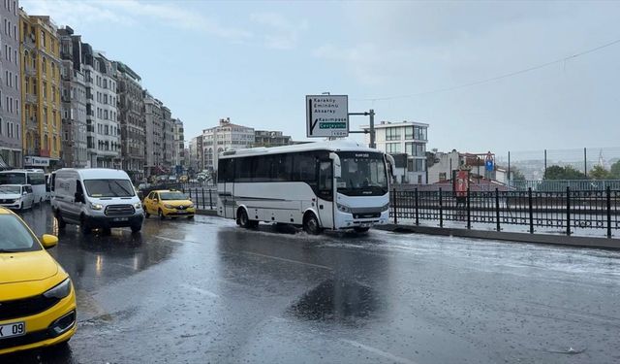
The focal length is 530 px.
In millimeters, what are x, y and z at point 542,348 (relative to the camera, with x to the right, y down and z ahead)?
(2429, 1745, 5574)

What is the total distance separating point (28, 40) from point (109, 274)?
64676 millimetres

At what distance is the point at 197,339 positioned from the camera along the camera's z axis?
608 cm

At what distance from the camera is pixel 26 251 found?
20.8 feet

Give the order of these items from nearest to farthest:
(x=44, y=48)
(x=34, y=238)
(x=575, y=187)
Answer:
(x=34, y=238), (x=575, y=187), (x=44, y=48)

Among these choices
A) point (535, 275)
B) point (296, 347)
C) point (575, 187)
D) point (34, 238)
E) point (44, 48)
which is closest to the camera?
point (296, 347)

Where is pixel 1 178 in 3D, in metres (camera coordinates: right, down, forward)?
(-23.11, -0.29, 39.88)

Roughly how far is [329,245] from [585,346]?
31.8 ft

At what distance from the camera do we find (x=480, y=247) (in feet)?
47.6

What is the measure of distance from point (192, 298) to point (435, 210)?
13.0 meters

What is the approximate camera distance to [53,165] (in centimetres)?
7306

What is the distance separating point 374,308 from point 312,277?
2.61 metres

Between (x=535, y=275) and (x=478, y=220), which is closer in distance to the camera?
(x=535, y=275)

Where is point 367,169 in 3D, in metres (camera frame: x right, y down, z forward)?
(1.93, -0.42, 17.80)

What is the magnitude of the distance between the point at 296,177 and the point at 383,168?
118 inches

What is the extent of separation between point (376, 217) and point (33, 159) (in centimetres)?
5692

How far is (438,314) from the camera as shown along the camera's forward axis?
7098mm

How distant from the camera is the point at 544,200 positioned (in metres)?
16.0

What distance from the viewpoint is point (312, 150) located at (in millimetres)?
17891

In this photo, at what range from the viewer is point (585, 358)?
528 cm

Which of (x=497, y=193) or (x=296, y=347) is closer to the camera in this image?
(x=296, y=347)

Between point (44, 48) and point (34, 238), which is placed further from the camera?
point (44, 48)

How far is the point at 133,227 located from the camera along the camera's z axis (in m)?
18.8
